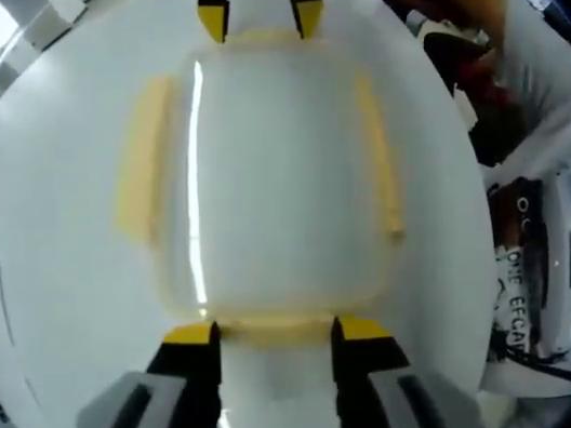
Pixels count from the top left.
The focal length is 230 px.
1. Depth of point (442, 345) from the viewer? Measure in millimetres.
120 millimeters.
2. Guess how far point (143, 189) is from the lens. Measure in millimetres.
126 millimeters.
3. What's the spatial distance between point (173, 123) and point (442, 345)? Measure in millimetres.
255 millimeters.
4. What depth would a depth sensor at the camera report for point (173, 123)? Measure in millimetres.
135 millimeters.
